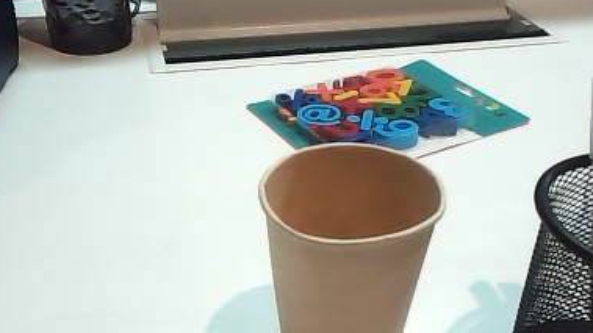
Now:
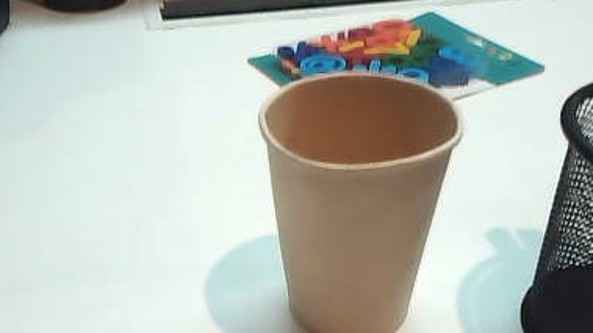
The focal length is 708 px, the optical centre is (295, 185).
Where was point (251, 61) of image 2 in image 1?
[249, 107]
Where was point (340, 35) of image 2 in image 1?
[335, 83]
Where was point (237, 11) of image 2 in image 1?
[237, 56]
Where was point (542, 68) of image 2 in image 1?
[527, 119]
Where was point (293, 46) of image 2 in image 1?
[290, 93]
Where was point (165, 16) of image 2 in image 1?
[167, 59]
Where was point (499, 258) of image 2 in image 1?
[481, 311]
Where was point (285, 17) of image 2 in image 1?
[283, 63]
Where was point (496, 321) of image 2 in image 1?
out of view
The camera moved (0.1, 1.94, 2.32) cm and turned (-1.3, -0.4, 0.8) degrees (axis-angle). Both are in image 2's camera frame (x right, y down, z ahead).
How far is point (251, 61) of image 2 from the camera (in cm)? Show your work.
Match in image 1: (249, 107)
Lens distortion: small
Without the rotation = (249, 107) rotated by (1.3, 0.4, -0.8) degrees = (253, 91)
Parallax in y = 91 − 61 = 30 px
Pixels from centre = 91 − 185 = -94 px
Depth = (focal length × move down − pixels from centre × move ahead) ÷ parallax = (708 × 1.94 − (-94) × 2.32) ÷ 30 = (1373.52 − (-218.08)) ÷ 30 = 1591.6 ÷ 30 = 53.1 cm
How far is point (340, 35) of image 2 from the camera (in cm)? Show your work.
Match in image 1: (335, 83)
Lens distortion: small
Without the rotation = (335, 83) rotated by (1.3, 0.4, -0.8) degrees = (339, 66)
Parallax in y = 66 − 35 = 31 px
Pixels from centre = 66 − 185 = -119 px
Depth = (focal length × move down − pixels from centre × move ahead) ÷ parallax = (708 × 1.94 − (-119) × 2.32) ÷ 31 = (1373.52 − (-276.08)) ÷ 31 = 1649.6 ÷ 31 = 53.2 cm
